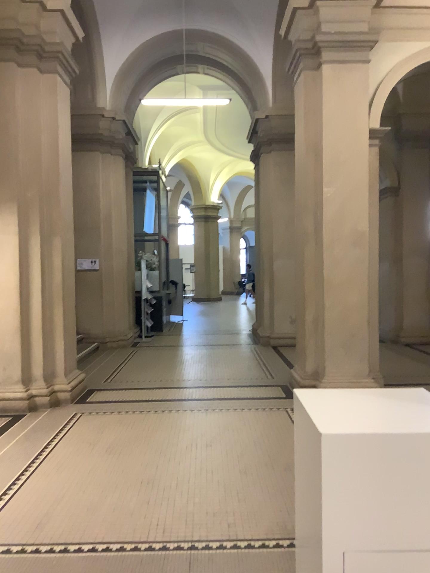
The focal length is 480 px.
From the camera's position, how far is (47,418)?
500 centimetres

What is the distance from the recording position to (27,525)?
115 inches

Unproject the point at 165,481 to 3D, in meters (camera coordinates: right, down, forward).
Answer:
(-0.36, 1.50, 3.54)

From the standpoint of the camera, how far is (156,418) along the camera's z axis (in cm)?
498

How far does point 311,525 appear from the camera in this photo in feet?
6.38

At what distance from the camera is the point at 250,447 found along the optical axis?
412 cm

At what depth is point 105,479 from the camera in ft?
11.8

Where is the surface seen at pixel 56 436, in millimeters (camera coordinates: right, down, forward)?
(-1490, 1474, 4484)

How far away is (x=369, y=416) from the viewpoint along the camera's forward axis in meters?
1.83

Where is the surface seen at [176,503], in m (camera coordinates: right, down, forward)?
(-0.25, 1.51, 3.21)

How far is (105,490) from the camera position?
11.2ft

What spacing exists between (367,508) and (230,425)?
10.3 ft

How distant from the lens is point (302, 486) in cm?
203

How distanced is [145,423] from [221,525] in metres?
2.07

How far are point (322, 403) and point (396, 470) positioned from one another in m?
0.41
